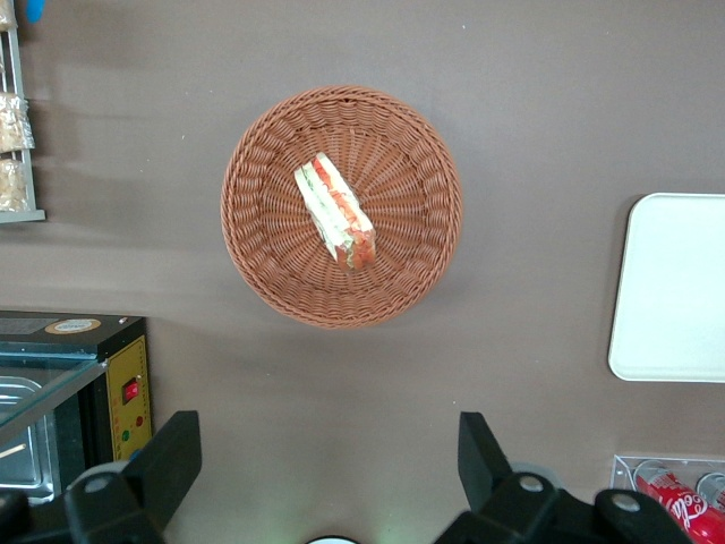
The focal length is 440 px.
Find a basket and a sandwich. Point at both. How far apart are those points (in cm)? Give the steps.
Basket: pixel (419, 272), depth ≈ 56.7 cm
Sandwich: pixel (334, 211), depth ≈ 49.3 cm
Offset across the image ≈ 12.4 cm
Depth offset = 56.7 - 49.3 = 7.4 cm
Total distance = sqrt(offset across the image^2 + depth offset^2) = sqrt(12.4^2 + 7.4^2) = 14.4 cm
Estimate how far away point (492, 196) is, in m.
0.583
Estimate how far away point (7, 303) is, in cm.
62.0
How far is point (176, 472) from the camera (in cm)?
12.9
